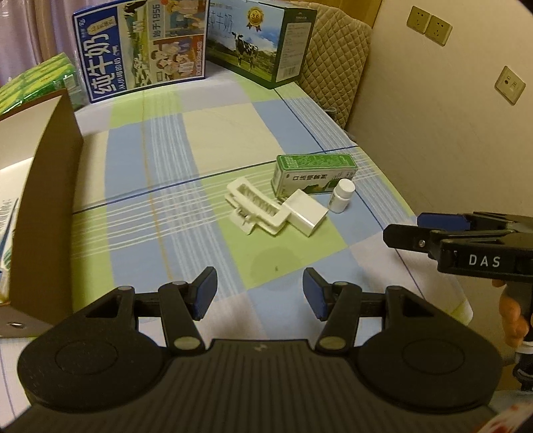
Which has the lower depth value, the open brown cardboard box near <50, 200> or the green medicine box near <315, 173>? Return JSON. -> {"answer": "open brown cardboard box"}
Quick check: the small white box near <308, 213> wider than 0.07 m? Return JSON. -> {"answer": false}
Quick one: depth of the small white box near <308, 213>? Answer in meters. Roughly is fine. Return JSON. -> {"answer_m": 0.31}
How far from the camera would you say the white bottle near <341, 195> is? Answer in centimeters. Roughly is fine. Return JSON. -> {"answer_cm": 32}
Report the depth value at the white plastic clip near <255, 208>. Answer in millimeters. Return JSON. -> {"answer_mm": 301}
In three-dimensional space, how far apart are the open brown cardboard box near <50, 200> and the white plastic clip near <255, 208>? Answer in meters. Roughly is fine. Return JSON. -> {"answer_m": 0.26}
